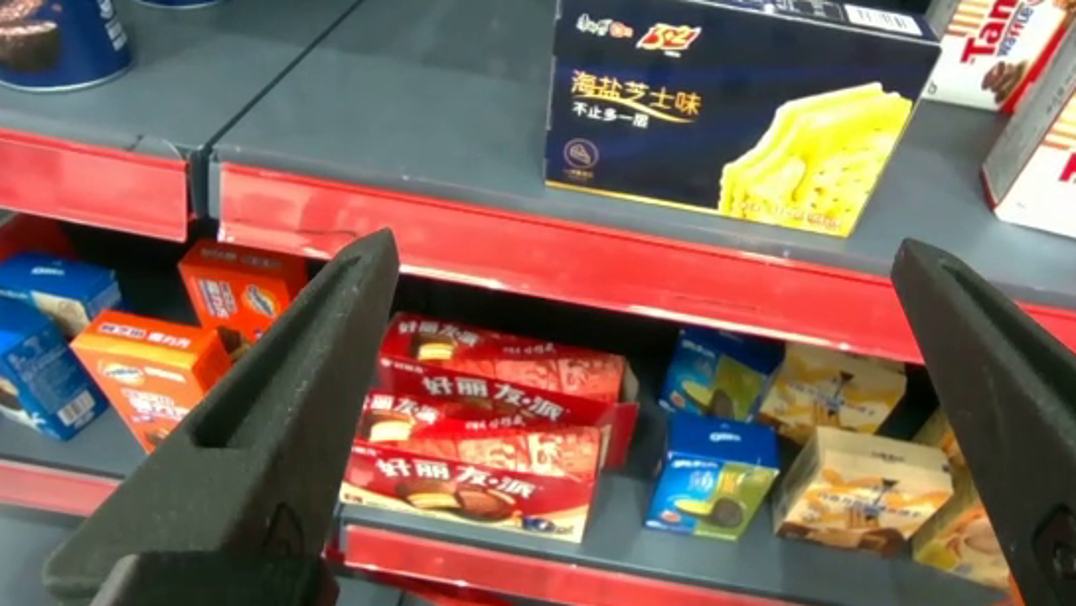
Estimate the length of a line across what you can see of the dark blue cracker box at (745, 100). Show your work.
Actual size: about 13.9 cm
Endpoints: (555, 67), (905, 129)
Apparent size = sqrt((905 - 555)^2 + (129 - 67)^2) = 355 px
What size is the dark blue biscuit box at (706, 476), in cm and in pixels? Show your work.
Actual size: about 8.3 cm
Endpoints: (660, 469), (769, 487)
Apparent size = sqrt((769 - 660)^2 + (487 - 469)^2) = 110 px
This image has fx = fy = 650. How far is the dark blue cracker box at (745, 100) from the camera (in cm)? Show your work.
Depth = focal length * actual size / apparent size = 650 * 13.9 / 355 = 25.5 cm
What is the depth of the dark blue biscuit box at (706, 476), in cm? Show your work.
Depth = focal length * actual size / apparent size = 650 * 8.3 / 110 = 49.0 cm
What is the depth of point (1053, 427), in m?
0.079
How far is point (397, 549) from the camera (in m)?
0.538
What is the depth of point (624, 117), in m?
0.262
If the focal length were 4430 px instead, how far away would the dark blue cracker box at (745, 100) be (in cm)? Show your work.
Depth = focal length * actual size / apparent size = 4430 * 13.9 / 355 = 173.5 cm
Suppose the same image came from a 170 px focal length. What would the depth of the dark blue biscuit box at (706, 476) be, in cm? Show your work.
Depth = focal length * actual size / apparent size = 170 * 8.3 / 110 = 12.8 cm
